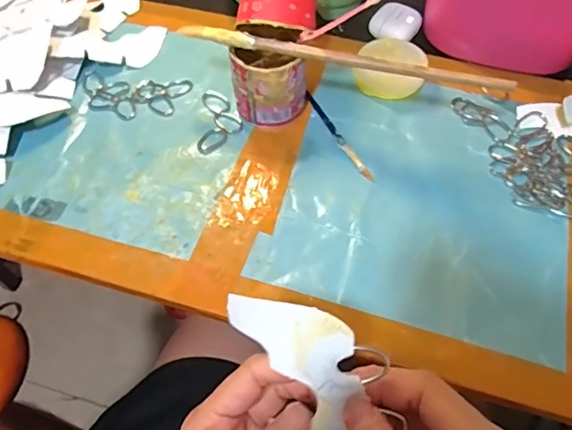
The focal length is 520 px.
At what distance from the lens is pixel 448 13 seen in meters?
0.475

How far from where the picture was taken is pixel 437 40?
0.514 m

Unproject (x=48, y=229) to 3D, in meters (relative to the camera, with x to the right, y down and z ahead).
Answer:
(-0.193, 0.011, 0.423)

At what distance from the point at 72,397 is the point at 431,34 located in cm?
99.9

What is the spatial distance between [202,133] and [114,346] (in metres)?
0.820

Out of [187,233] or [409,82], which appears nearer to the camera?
[187,233]

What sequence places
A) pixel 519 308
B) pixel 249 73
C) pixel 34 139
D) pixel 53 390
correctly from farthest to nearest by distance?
1. pixel 53 390
2. pixel 34 139
3. pixel 249 73
4. pixel 519 308

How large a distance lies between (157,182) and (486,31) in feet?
1.082

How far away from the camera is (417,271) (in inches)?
15.34

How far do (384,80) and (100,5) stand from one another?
1.023 ft

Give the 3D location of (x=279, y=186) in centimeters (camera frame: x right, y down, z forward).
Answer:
(-0.6, -2.4, 43.7)

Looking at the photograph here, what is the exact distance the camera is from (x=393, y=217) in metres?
0.417

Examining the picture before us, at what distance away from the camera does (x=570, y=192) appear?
42.2 centimetres

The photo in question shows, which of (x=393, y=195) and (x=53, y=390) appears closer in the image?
(x=393, y=195)

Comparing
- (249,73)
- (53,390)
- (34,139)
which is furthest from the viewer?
(53,390)

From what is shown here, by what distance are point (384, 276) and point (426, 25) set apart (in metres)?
0.274

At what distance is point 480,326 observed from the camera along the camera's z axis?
1.209 ft

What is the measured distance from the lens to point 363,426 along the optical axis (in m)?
0.243

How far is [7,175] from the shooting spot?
1.466ft

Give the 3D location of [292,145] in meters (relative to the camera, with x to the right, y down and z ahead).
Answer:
(0.006, -0.061, 0.458)

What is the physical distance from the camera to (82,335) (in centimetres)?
115.8

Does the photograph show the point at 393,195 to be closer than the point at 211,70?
Yes

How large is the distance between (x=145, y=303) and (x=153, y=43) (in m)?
0.754
